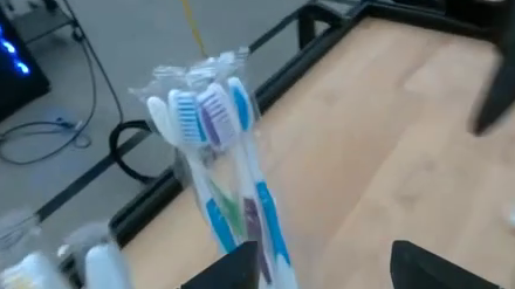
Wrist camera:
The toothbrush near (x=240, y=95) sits 105 mm from the gripper's fingertips.
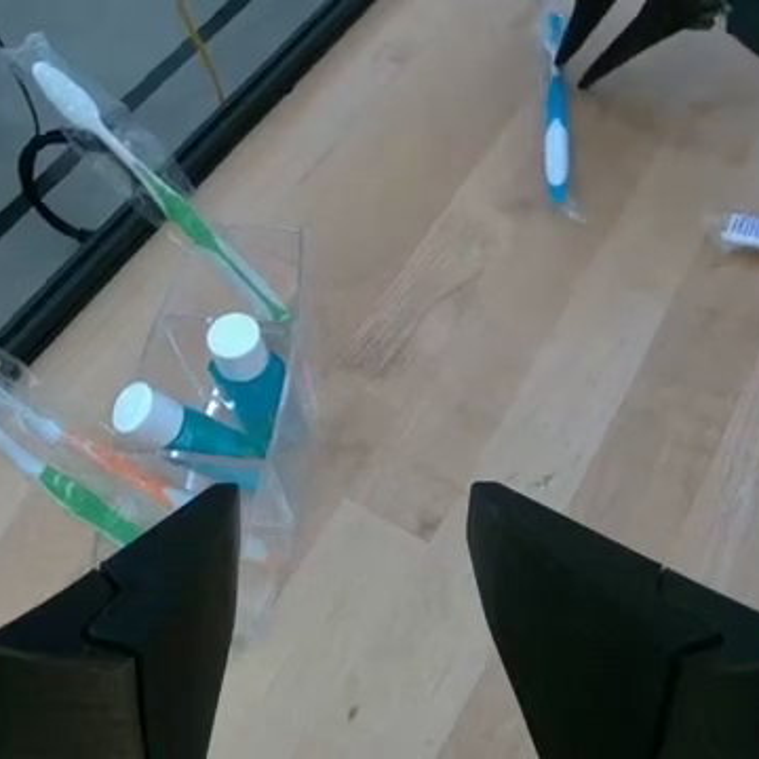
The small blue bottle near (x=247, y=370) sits 179 mm from the gripper's fingertips.
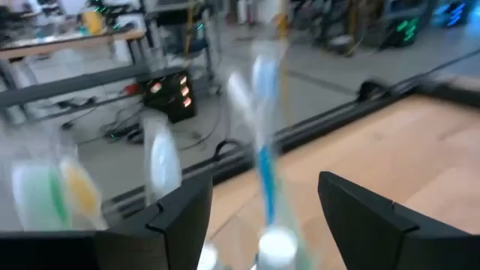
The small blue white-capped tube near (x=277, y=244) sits 52 mm from the gripper's fingertips.
